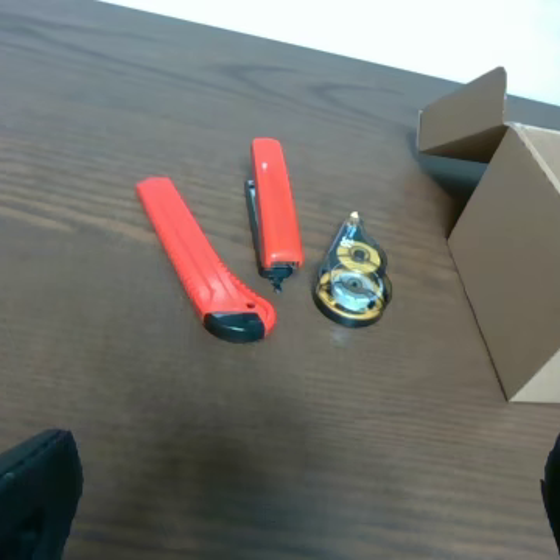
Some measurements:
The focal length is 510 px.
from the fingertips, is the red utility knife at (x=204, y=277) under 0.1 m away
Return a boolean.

False

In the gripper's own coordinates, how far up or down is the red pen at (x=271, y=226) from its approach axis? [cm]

The TCP, moving up or down in the gripper's frame to center on the red pen at (x=271, y=226), needs to go 2.9 cm down.

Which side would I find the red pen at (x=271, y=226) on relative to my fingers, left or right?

Left, no doubt.

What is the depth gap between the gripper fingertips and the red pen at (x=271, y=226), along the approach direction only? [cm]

Something like 20.7 cm.

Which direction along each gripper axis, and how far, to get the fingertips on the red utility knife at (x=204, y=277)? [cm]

Move the gripper 5.7 cm to the left, 4.8 cm down and 18.0 cm forward.

